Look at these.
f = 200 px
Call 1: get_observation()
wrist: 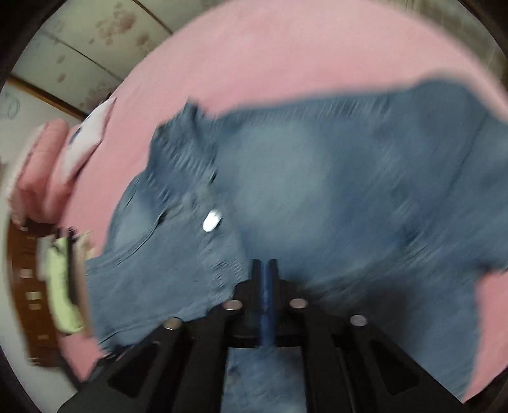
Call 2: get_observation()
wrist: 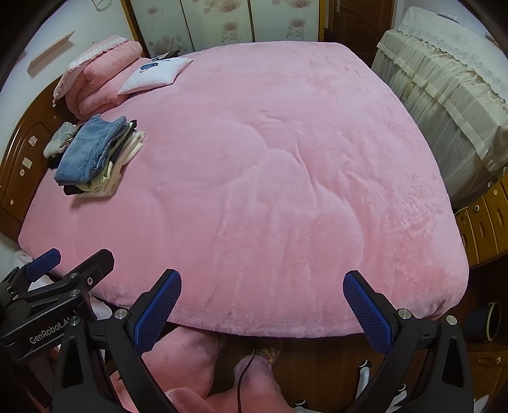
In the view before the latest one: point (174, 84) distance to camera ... 31.6 centimeters
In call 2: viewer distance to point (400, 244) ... 22.6 centimeters
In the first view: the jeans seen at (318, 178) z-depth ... 15.8 centimeters
